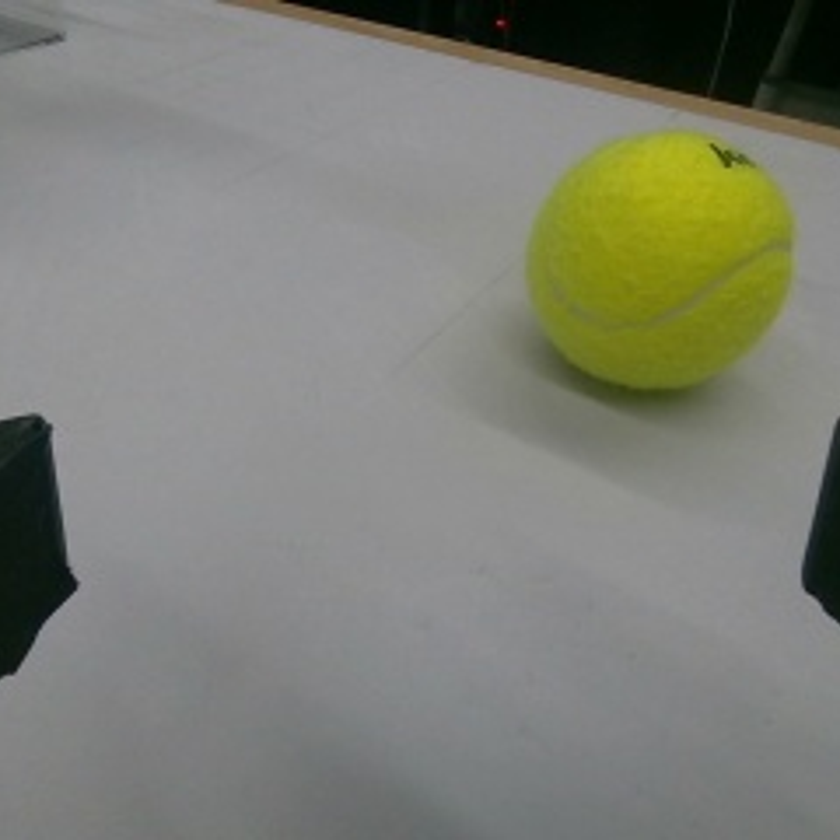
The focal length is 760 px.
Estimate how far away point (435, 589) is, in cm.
16.1
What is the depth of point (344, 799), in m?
0.127
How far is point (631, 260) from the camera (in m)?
0.173
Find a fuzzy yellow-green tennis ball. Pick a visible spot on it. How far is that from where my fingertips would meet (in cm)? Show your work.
Where the fingertips would meet: at (429, 464), depth ≈ 11.2 cm
Fuzzy yellow-green tennis ball: at (663, 236), depth ≈ 17.0 cm
Forward = object depth - fingertip depth = 17.0 - 11.2 = 5.8 cm
Right of the fingertips ≈ 5.7 cm
Down from the fingertips ≈ -4.8 cm
Total distance = sqrt(forward^2 + right^2 + down^2) = sqrt(5.8^2 + 5.7^2 + (-4.8)^2) = 9.4 cm
